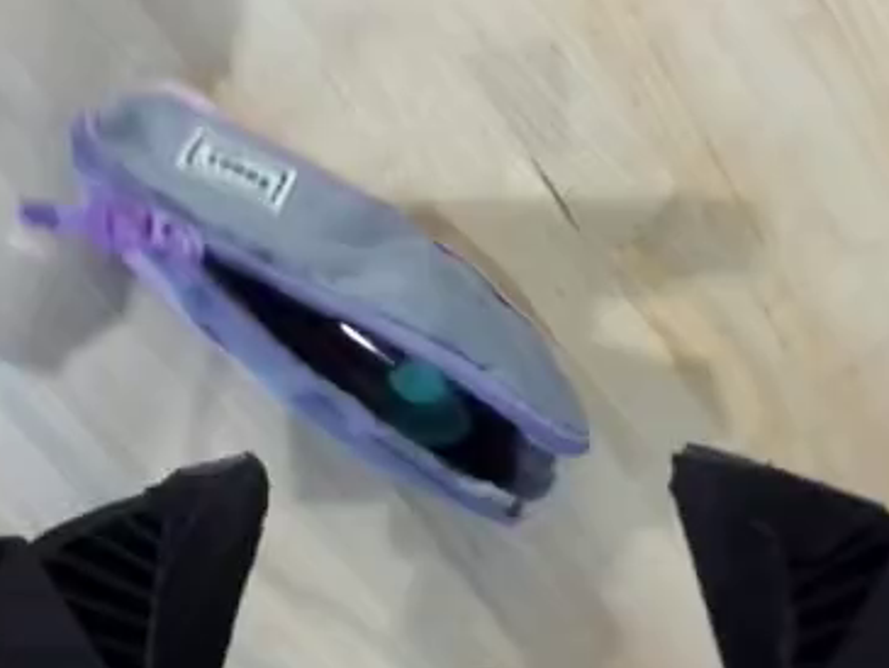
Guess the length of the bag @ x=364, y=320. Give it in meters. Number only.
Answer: 0.218
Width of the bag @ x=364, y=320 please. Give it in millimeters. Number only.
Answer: 83
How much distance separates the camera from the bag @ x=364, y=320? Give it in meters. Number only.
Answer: 0.299
